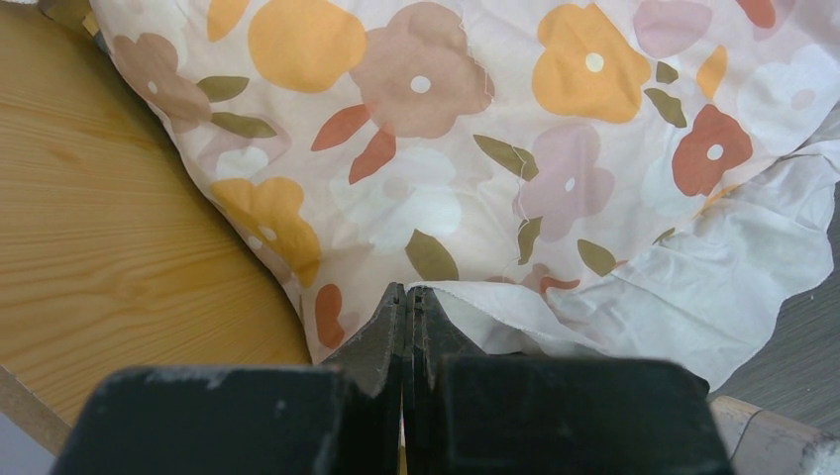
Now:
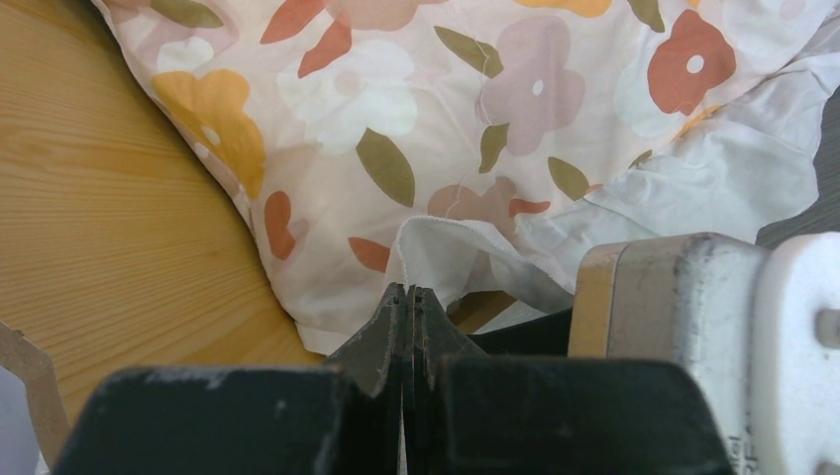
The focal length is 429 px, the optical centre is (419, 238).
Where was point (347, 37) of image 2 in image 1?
[391, 144]
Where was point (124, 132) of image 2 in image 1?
[190, 234]
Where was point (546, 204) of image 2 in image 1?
[576, 282]
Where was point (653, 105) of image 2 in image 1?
[677, 190]
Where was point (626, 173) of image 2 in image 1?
[650, 249]
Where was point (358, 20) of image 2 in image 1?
[401, 129]
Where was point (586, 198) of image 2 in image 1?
[613, 273]
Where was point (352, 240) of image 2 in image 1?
hidden
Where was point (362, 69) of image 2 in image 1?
[408, 176]
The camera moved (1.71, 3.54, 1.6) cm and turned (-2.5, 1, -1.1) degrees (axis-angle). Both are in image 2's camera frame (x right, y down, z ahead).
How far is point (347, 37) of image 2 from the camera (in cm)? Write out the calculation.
In image 1: (391, 144)
Lens distortion: small
Corrected for the turn = (391, 144) rotated by (2.5, -1, 1.1) degrees = (385, 123)
Disparity in y = 123 − 37 = 86 px
Pixels from centre = 123 − 238 = -115 px
Depth = (focal length × move down − pixels from centre × move ahead) / disparity = (429 × 3.54 − (-115) × 1.6) / 86 = (1518.66 − (-184)) / 86 = 1702.66 / 86 = 19.8 cm
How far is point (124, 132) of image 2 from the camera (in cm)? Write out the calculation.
In image 1: (190, 234)
Lens distortion: small
Corrected for the turn = (190, 234) rotated by (2.5, -1, 1.1) degrees = (180, 211)
Disparity in y = 211 − 132 = 79 px
Pixels from centre = 211 − 238 = -27 px
Depth = (focal length × move down − pixels from centre × move ahead) / disparity = (429 × 3.54 − (-27) × 1.6) / 79 = (1518.66 − (-43.2)) / 79 = 1561.86 / 79 = 19.8 cm
